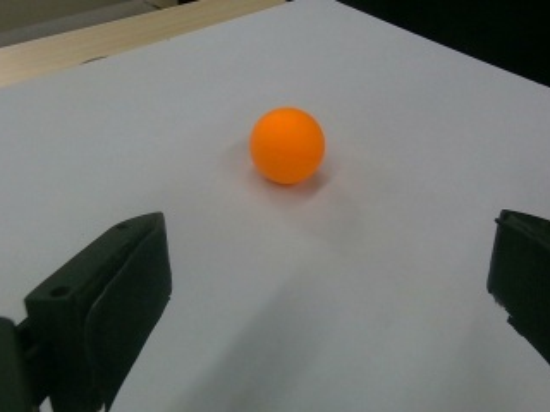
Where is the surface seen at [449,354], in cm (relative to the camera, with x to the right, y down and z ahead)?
(7.1, 6.0, 14.7)

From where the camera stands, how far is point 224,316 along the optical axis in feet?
0.499

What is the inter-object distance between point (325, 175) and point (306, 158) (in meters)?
0.032

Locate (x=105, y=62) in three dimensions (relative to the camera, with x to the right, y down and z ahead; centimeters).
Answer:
(-12.4, -10.6, 28.0)

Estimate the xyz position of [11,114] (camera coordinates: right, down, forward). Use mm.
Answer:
(-158, -55, 229)

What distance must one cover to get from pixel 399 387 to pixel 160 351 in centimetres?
9.1

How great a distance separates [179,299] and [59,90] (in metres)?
0.180

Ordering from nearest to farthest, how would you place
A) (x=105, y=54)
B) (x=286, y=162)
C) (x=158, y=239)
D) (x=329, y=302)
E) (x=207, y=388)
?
(x=158, y=239) → (x=207, y=388) → (x=329, y=302) → (x=286, y=162) → (x=105, y=54)

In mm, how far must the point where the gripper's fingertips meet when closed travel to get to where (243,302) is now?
62

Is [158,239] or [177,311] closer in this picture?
[158,239]

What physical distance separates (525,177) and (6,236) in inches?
11.24

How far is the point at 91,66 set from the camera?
0.275 m

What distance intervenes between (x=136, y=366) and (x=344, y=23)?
0.355m

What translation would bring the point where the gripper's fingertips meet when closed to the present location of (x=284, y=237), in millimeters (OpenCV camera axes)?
(-10, 8, 69)

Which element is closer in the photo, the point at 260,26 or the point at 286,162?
the point at 286,162

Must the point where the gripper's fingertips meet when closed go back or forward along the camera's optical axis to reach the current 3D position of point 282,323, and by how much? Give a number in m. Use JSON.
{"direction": "forward", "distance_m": 0.039}

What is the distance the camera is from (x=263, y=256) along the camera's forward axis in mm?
173

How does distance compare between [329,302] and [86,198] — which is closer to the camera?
[329,302]

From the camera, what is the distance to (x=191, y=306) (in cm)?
15.4

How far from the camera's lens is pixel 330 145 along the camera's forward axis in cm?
23.3

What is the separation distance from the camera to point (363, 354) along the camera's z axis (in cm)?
14.5

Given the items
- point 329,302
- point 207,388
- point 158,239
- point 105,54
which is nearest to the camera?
point 158,239

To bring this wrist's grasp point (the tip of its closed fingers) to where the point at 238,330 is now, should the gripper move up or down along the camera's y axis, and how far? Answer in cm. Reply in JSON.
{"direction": "down", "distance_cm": 4.2}

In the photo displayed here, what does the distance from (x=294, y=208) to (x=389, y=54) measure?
215 mm

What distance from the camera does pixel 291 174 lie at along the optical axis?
0.191 meters

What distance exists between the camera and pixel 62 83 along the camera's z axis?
25.7cm

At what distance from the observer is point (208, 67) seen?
287 millimetres
